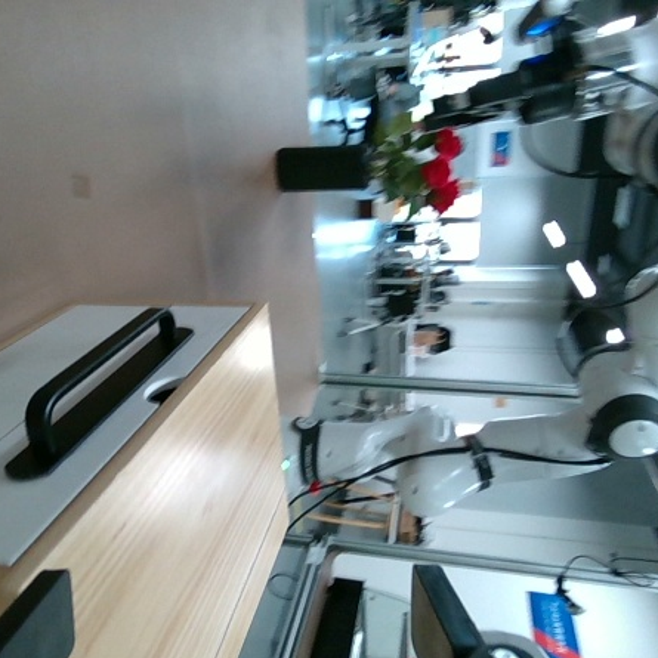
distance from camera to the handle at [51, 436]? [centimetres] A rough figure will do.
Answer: 32 cm
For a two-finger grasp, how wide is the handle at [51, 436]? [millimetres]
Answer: 40 mm
